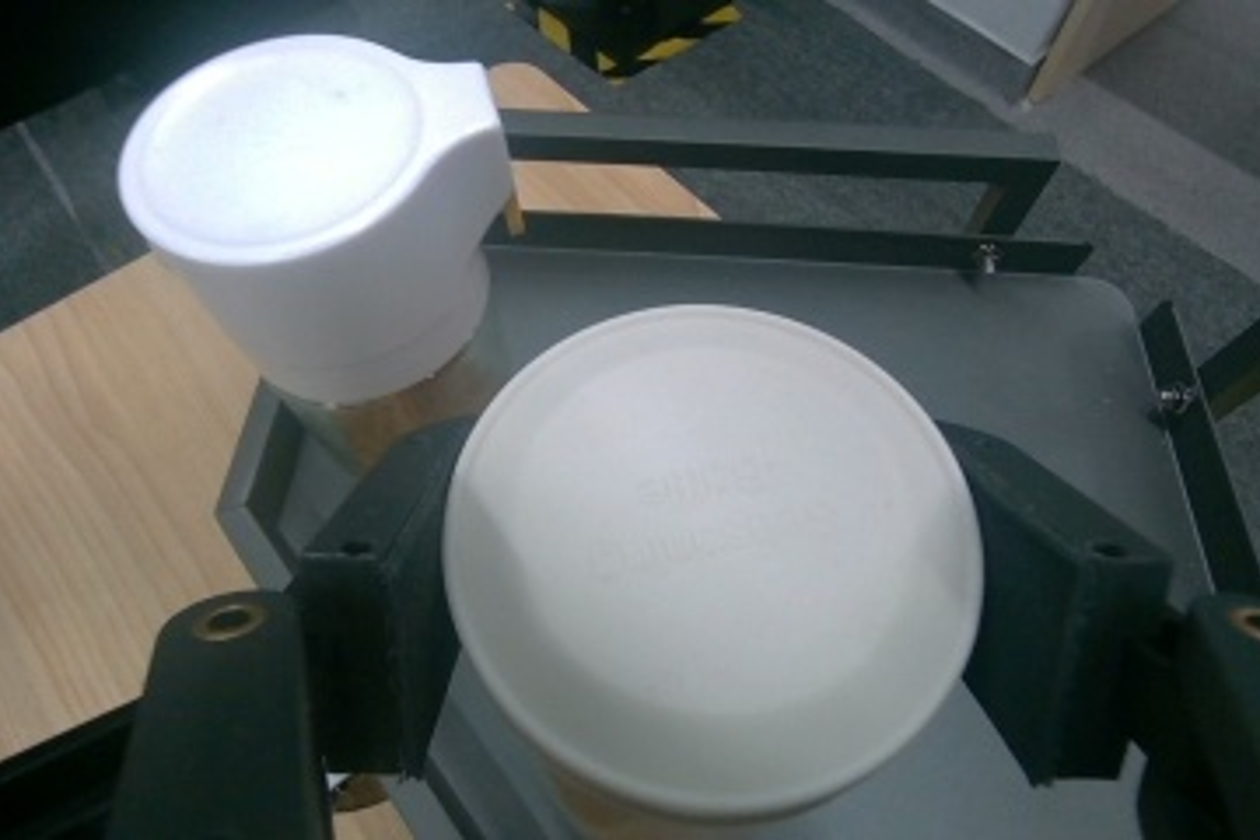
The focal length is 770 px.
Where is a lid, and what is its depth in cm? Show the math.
Position in the image: (715, 547)
Endpoints: (523, 372), (899, 748)
Span in pixels = √((899 − 523)² + (748 − 372)²) = 532 px
True span ≈ 5.9 cm
Distance = focal length × true span / span in pixels = 770 × 5.9 / 532 = 8.5 cm
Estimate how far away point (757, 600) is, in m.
0.082
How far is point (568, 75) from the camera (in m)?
1.600
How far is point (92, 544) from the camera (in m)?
0.439
